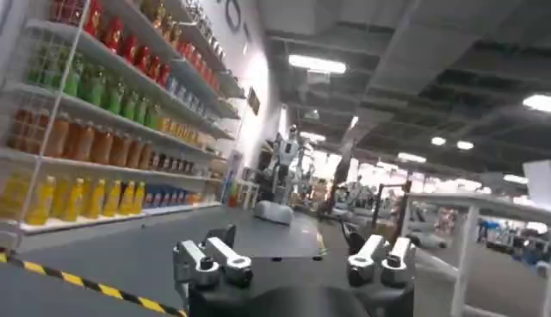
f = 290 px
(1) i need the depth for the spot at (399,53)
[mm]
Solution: Estimated at 4976mm.
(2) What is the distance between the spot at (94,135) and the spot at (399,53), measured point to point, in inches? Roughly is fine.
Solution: It's about 194in.
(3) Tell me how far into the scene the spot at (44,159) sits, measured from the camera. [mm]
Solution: Maybe 1338mm.
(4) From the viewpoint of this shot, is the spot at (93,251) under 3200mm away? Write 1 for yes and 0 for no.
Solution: 1
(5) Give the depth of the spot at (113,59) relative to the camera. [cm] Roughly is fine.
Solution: Looks like 157cm.
